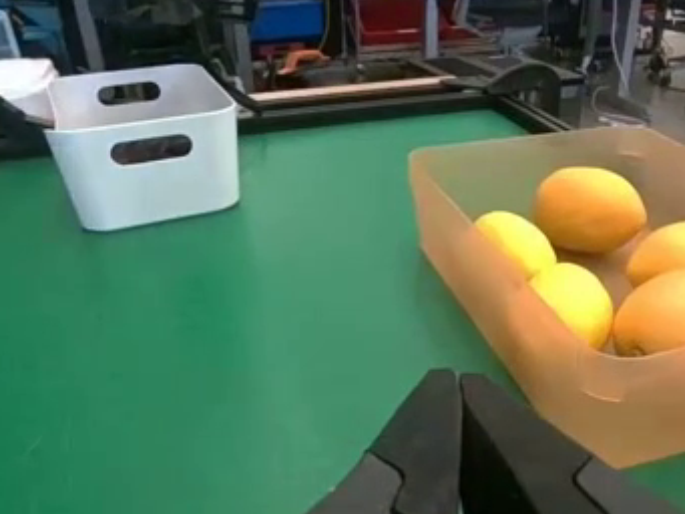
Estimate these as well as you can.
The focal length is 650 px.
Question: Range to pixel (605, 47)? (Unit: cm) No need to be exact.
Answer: It's 368 centimeters away.

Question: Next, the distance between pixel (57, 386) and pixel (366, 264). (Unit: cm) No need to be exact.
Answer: 20 centimeters or so.

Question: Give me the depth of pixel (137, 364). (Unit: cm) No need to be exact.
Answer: Somewhere near 36 centimeters.

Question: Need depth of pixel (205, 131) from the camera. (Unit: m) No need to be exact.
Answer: Estimated at 0.50 meters.

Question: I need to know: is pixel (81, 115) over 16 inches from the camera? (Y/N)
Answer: Y.

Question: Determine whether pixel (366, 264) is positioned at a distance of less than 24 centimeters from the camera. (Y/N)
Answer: N.

